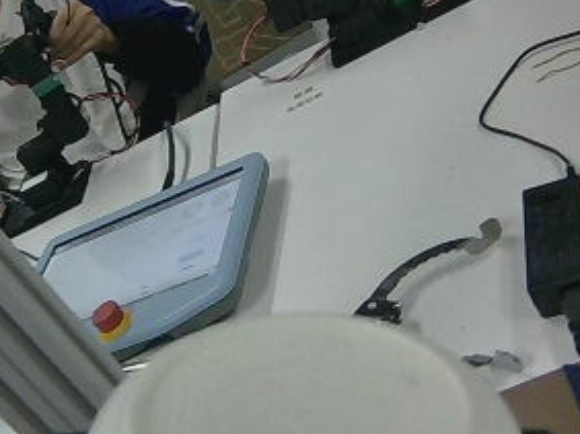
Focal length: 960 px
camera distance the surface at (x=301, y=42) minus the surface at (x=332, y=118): 188 millimetres
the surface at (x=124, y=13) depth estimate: 1540 millimetres
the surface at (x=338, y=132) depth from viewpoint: 1003 millimetres
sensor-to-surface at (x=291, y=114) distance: 1088 millimetres
